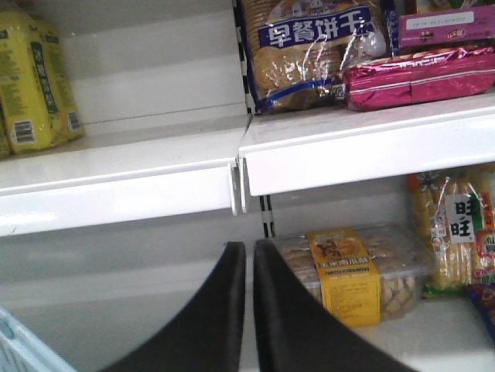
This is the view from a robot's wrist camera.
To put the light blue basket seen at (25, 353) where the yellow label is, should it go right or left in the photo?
right

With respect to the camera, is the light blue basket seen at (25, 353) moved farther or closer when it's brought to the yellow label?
farther

